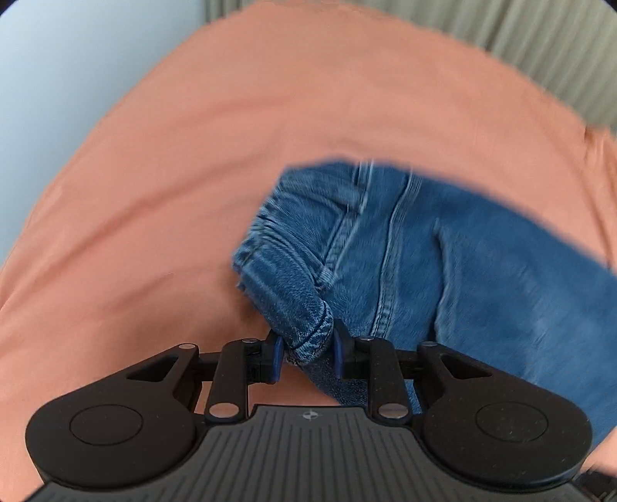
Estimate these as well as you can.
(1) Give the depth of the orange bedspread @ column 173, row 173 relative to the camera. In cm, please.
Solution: Approx. 20.6 centimetres.
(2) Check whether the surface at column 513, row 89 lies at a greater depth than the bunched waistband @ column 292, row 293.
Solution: Yes.
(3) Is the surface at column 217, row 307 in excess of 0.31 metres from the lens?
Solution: No.
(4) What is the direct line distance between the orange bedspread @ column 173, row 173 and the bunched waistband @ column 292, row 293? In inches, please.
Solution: Approx. 5.9 inches.
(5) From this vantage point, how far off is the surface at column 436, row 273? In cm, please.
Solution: Approx. 19.1 centimetres.
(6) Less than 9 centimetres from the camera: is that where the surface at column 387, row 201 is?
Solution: No.
